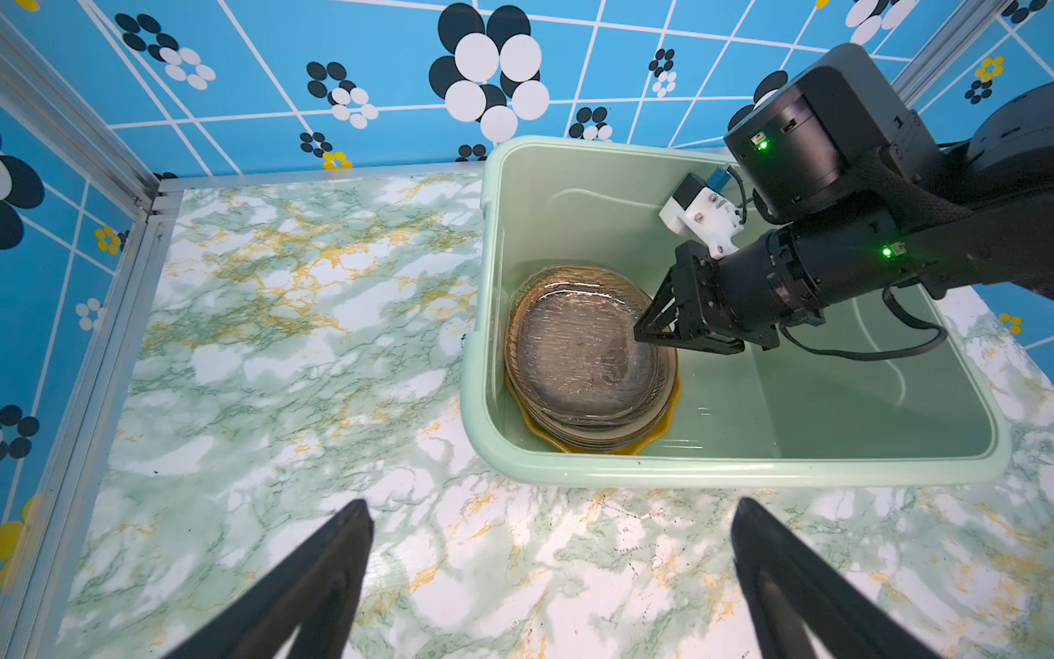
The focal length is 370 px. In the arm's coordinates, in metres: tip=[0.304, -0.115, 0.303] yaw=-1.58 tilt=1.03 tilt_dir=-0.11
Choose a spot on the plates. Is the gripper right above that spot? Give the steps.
Plates: at (587, 354)
Spot straight below the gripper: (498, 542)
Gap right in the picture ≈ 0.084 m
Gap up in the picture ≈ 0.162 m
Picture right, in the arm's axes = (cos(yaw), sin(yaw)) = (cos(-1.58), sin(-1.58)) = (-0.009, -1.000)
Picture up, in the arm's axes = (-sin(yaw), cos(yaw)) = (1.000, -0.009)
Move = gap right × picture right + gap up × picture up = 0.084 × (-0.009, -1.000) + 0.162 × (1.000, -0.009) = (0.161, -0.085) m
New position = tip + move = (0.304, -0.115) + (0.161, -0.085) = (0.465, -0.200) m
Length of the move = √(0.161² + (-0.085)²) = 0.182 m
Lined up (within 0.02 m)? 0.182 ≥ 0.02, so no
